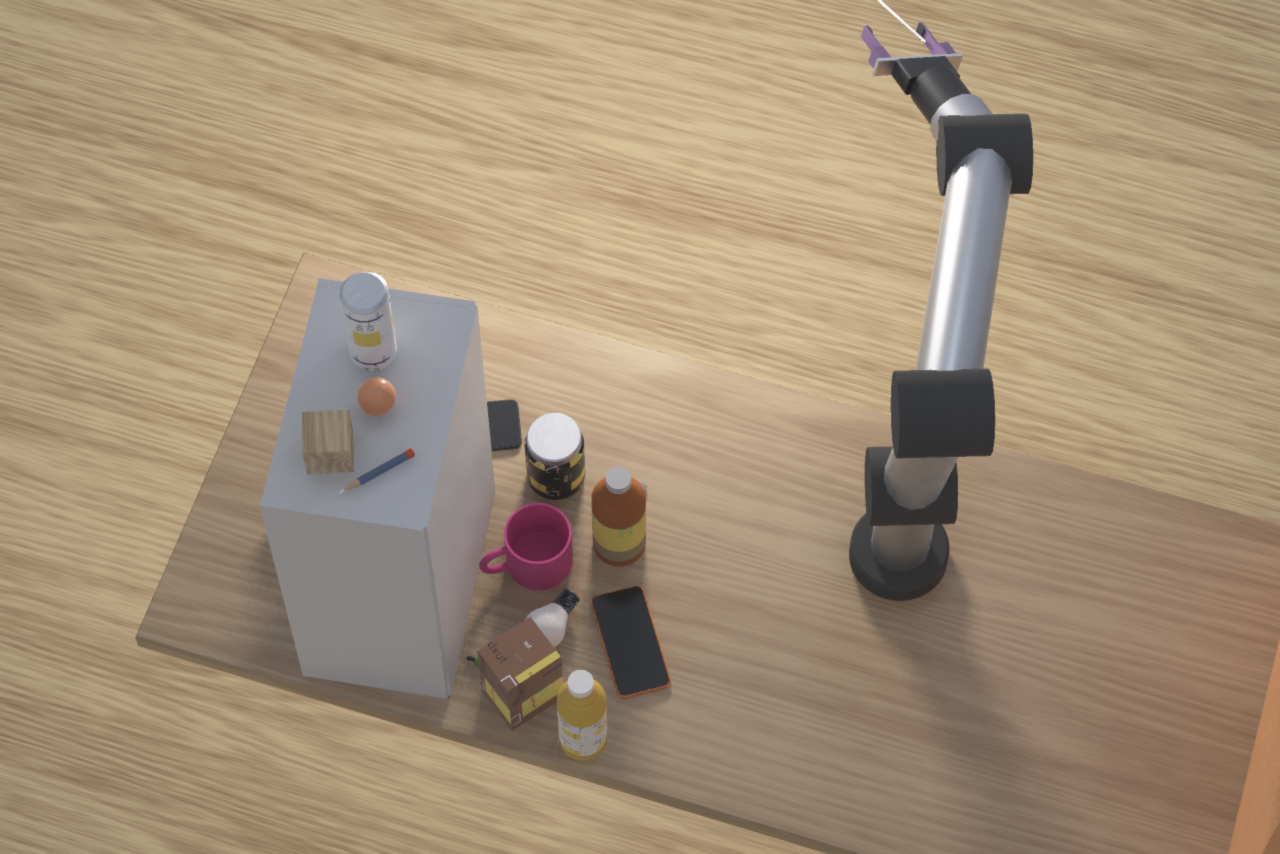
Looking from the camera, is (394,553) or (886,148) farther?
(886,148)

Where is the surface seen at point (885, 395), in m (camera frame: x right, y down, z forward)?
(0.389, -0.050, 4.696)

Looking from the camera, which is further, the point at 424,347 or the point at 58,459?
the point at 58,459

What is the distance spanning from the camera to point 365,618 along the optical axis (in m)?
3.437

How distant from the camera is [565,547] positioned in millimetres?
3622

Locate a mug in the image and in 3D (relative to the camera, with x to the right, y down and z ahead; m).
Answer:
(534, 547), at (-0.132, 0.151, 3.703)

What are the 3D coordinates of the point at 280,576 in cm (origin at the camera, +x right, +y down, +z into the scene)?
(-40.9, 17.0, 337.3)

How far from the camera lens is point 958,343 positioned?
320.3 cm

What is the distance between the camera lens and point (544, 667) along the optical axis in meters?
3.497

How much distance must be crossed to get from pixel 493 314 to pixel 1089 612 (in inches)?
33.85

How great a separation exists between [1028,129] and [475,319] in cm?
67.8

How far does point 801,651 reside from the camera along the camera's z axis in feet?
11.946

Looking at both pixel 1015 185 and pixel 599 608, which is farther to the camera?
pixel 599 608

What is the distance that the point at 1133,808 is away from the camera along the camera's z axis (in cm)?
354.5

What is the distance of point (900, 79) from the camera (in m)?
3.545

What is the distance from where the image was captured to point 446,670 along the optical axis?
3.546 metres

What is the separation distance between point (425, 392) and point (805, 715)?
668 mm

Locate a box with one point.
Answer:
(520,673)

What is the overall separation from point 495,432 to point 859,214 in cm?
126.0
